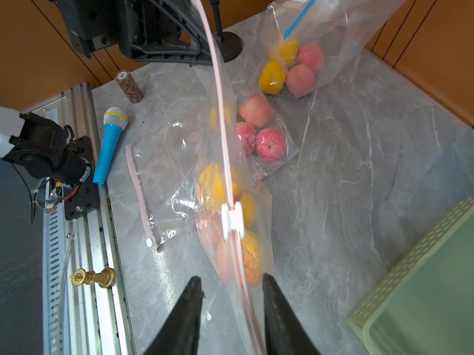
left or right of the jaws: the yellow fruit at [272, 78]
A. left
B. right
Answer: B
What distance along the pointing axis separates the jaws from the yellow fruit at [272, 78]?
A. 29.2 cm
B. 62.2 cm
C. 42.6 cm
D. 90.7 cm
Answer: C
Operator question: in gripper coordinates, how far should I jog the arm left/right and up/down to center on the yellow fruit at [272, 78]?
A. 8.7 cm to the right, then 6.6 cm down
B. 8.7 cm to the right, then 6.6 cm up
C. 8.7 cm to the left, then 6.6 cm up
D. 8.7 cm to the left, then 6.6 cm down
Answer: B
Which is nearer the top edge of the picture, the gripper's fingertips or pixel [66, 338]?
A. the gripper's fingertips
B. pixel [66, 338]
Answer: A
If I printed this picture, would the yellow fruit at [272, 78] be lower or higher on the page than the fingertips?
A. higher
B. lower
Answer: A
